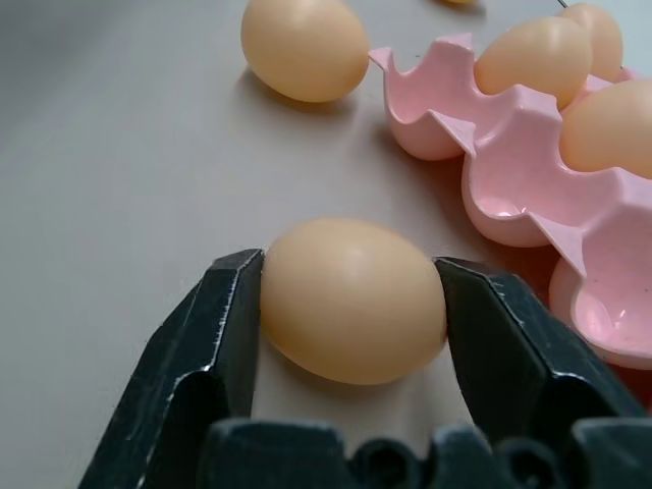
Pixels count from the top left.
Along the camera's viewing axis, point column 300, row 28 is 0.135m out.
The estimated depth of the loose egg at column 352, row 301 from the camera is 0.082m.
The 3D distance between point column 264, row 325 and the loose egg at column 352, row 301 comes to 0.024m.
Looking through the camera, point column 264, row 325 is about 0.094m away.
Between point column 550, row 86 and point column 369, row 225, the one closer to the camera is point column 369, row 225.
